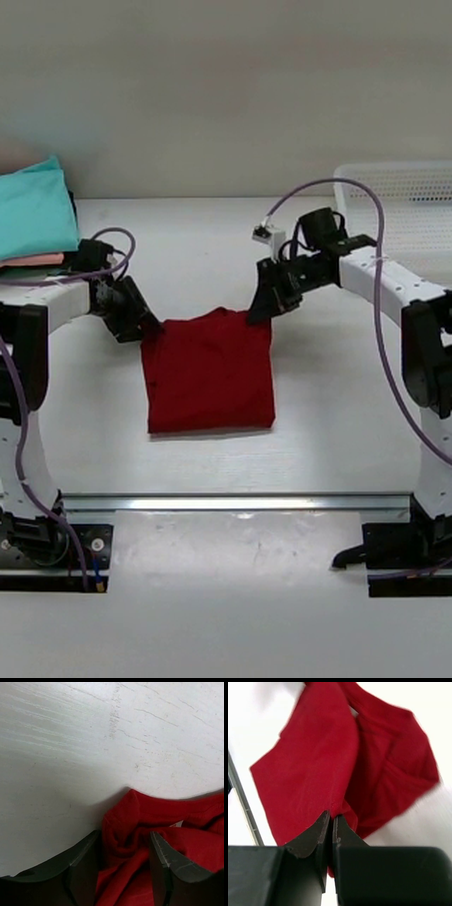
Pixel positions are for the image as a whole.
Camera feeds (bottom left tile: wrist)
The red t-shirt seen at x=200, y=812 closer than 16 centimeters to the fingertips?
Yep
